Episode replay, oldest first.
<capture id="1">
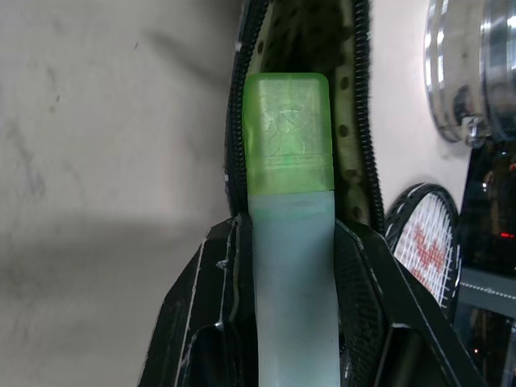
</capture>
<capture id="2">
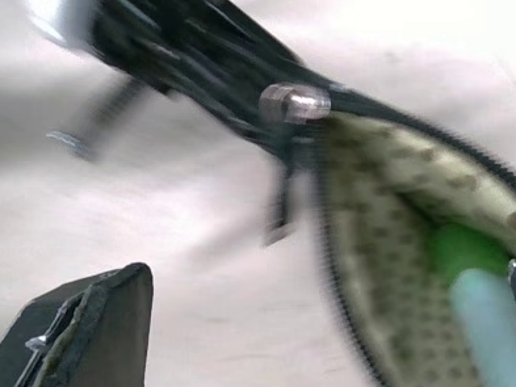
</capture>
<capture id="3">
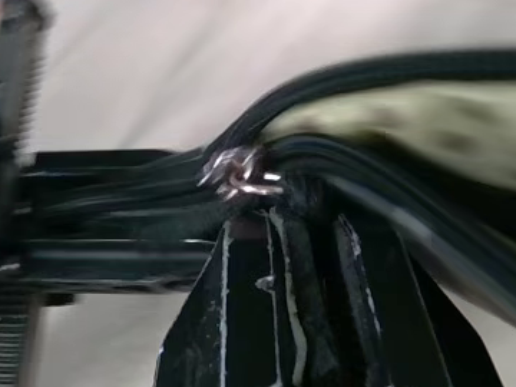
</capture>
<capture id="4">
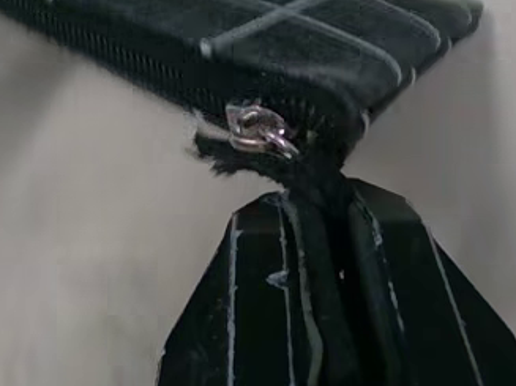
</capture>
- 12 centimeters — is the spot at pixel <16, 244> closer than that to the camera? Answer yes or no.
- No
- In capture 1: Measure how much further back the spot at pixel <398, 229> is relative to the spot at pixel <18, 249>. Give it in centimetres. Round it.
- Roughly 18 centimeters
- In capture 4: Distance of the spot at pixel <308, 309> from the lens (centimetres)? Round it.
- Roughly 7 centimeters
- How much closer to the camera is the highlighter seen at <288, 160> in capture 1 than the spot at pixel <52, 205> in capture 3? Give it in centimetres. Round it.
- 3 centimeters
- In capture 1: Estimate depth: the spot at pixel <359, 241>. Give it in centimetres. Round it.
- Roughly 8 centimeters
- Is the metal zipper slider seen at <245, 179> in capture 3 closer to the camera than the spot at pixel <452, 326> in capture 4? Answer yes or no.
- No
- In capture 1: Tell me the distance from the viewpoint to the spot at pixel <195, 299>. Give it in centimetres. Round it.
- Roughly 6 centimeters
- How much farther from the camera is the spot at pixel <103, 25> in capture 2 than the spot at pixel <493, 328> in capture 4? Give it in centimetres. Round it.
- 11 centimeters
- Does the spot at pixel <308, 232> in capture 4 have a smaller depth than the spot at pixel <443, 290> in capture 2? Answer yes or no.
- Yes
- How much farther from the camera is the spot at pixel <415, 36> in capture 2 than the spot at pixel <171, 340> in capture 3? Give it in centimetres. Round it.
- 24 centimeters
